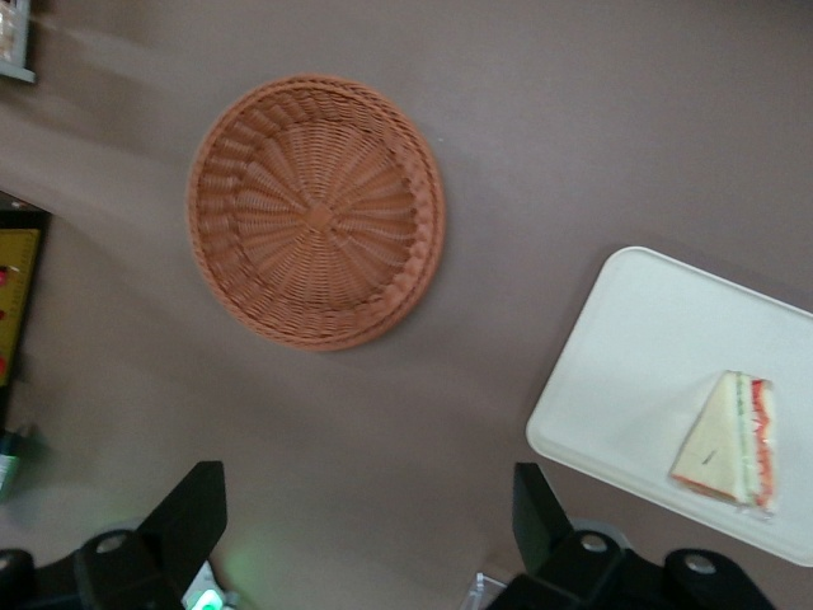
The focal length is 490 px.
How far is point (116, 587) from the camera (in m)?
0.090
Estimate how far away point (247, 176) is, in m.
0.576
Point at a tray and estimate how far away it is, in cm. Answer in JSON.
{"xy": [665, 324], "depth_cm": 54.4}
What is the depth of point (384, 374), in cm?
60.7
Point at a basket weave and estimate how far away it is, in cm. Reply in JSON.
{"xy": [314, 197], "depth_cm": 56.7}
